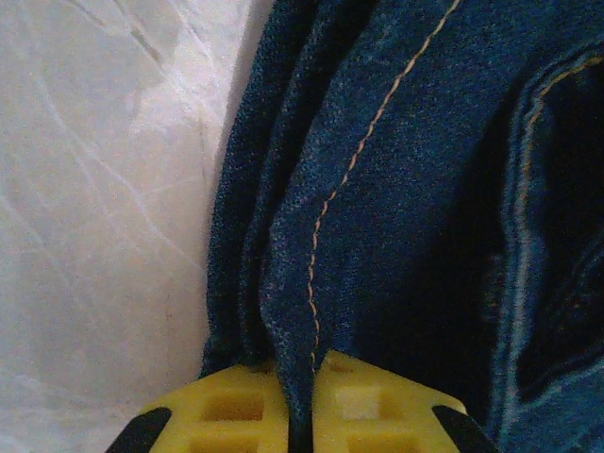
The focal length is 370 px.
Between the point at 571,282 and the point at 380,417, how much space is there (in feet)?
0.193

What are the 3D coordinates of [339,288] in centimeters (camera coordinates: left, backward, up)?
(-0.9, -7.6, -1.2)

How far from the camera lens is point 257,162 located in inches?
2.37

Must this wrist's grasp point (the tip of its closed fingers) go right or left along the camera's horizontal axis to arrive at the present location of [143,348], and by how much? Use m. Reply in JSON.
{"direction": "left", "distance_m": 0.031}

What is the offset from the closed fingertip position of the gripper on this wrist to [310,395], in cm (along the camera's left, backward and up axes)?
(-0.2, 2.6, 0.5)

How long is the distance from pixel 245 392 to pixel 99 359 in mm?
28

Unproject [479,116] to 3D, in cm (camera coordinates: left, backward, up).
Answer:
(-3.5, -7.0, 2.1)

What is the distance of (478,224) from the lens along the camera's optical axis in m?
0.081

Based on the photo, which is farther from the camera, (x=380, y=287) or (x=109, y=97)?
(x=380, y=287)

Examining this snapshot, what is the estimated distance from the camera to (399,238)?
3.04 inches

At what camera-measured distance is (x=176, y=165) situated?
6.1 centimetres

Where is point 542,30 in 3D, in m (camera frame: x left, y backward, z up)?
(-0.045, -0.067, 0.036)

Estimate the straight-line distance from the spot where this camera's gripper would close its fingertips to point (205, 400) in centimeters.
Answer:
3.2

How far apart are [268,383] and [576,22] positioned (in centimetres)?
8.9

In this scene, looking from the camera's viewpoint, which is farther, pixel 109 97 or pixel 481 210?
pixel 481 210

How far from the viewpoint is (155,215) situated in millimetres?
63

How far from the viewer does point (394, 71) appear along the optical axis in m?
0.057

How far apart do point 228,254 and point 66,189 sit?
2.7 centimetres

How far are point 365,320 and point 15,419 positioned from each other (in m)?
0.070

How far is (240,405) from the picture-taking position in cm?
6.9

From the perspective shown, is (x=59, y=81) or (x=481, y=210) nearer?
(x=59, y=81)

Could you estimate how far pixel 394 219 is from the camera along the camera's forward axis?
0.075 m

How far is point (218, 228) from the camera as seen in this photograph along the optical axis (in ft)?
0.206
